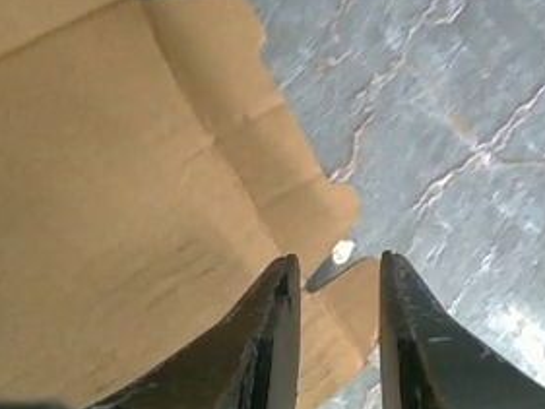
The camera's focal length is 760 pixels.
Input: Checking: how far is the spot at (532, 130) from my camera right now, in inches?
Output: About 9.1 in
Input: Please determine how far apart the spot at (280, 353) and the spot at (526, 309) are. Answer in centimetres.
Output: About 14.3 cm
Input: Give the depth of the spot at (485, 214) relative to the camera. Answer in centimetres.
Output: About 22.2 cm
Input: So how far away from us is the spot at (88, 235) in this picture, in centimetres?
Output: About 17.0 cm
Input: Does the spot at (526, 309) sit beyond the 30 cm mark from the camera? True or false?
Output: False
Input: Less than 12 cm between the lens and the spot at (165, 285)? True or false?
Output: False
